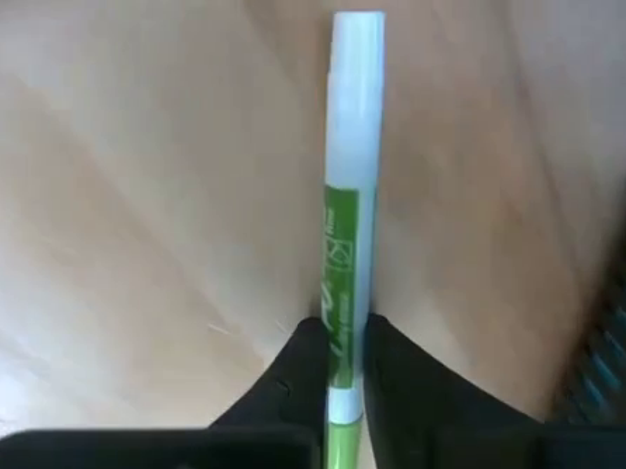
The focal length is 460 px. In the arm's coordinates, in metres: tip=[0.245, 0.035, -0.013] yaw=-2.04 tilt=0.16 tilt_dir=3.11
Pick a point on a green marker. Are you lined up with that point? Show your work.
Green marker: at (345, 264)
Spot straight below the gripper: (341, 321)
Error right in the image ~ -0.002 m
Error up in the image ~ 0.021 m
Image right, in the arm's axes = (cos(yaw), sin(yaw)) = (cos(-2.04), sin(-2.04)) = (-0.452, -0.892)
Image up, in the arm's axes = (-sin(yaw), cos(yaw)) = (0.892, -0.452)
Move = error right * image right + error up * image up = -0.002 * (-0.452, -0.892) + 0.021 * (0.892, -0.452) = (0.020, -0.008) m
Target = tip + move = (0.245, 0.035) + (0.020, -0.008) = (0.265, 0.027) m
Distance to move = sqrt(0.020**2 + (-0.008)**2) = 0.022 m
Lined up (within 0.02 m)? 0.022 >= 0.02, so no
